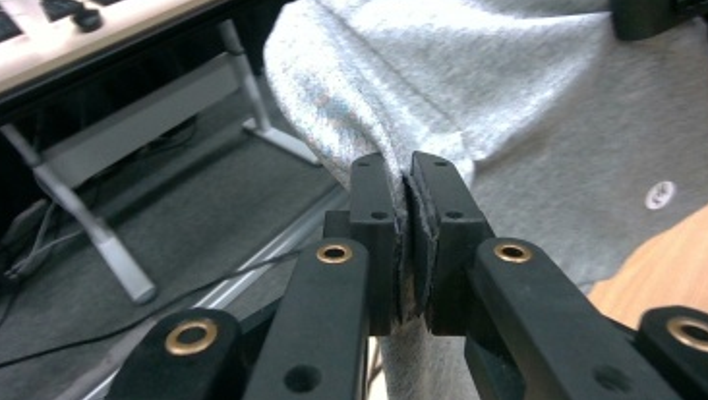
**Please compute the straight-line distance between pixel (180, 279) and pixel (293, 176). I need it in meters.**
0.546 m.

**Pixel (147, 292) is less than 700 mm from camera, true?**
Nope.

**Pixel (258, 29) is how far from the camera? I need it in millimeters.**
2160 mm.

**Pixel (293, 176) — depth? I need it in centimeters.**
164.7 cm.

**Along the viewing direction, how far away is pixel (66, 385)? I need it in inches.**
46.0 in.

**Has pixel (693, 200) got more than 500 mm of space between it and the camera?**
Nope.

